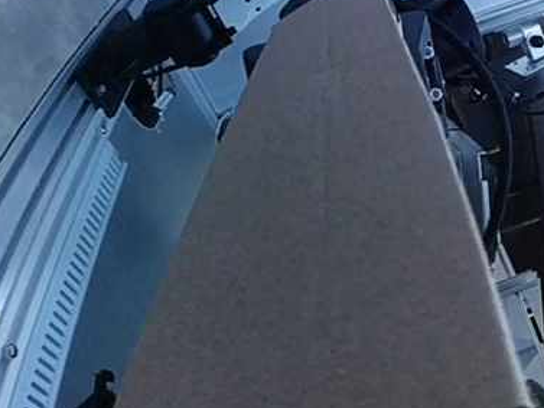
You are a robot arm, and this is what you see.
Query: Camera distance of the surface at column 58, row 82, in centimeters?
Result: ~47.8 centimeters
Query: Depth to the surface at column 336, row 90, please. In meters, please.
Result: ~0.146 meters
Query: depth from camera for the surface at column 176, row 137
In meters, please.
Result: ~0.707 meters
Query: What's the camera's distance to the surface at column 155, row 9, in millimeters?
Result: ~539 millimeters
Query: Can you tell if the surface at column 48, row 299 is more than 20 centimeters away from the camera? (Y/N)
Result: Y
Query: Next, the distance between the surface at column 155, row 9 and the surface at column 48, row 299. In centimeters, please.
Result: ~34.0 centimeters
